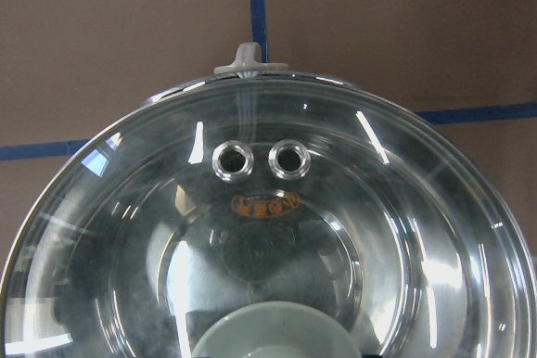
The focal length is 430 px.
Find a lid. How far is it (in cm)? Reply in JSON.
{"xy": [387, 237], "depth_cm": 25.8}
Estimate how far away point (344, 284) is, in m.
0.28
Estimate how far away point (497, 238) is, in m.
0.18
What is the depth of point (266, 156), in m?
0.23
